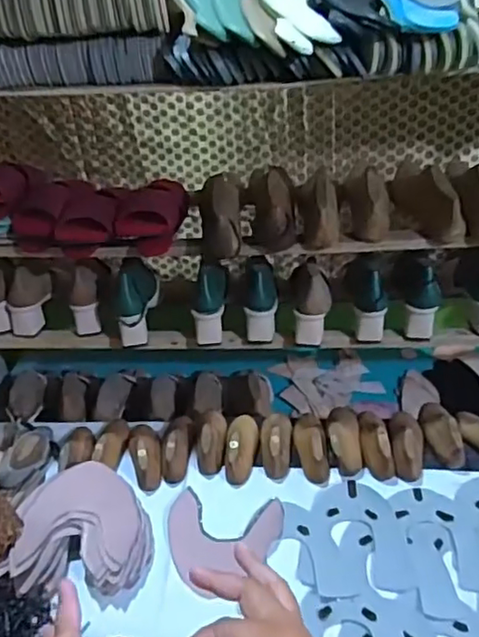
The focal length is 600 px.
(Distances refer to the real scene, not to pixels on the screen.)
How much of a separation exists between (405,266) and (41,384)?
0.798 meters

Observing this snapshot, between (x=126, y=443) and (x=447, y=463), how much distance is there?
519 mm

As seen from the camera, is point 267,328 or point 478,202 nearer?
point 478,202

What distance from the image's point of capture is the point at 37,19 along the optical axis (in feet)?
2.555

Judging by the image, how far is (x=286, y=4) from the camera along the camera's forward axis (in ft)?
2.646

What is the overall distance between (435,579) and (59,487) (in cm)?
54.4

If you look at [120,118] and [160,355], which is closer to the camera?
[120,118]

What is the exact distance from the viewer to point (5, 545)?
2.654ft

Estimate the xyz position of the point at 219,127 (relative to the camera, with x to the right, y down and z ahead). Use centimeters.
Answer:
(-4.2, -38.9, 123.1)

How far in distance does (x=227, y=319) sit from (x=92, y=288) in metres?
0.255

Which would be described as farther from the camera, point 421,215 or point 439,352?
point 439,352

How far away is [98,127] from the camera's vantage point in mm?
1238

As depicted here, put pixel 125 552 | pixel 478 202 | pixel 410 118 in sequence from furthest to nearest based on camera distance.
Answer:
pixel 410 118, pixel 478 202, pixel 125 552

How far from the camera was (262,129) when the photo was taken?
48.04 inches

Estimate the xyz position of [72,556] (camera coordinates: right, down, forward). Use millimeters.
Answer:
(-234, 334, 827)

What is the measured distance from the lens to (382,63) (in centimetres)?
77.8

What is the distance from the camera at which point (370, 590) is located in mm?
778

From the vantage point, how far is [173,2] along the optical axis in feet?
2.856

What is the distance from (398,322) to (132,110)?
2.199 ft

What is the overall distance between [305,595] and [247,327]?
1.495 ft

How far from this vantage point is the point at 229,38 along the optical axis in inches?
29.87

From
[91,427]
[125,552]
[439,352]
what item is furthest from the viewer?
[439,352]

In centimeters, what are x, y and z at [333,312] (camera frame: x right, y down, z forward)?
(17.2, -1.0, 110.4)
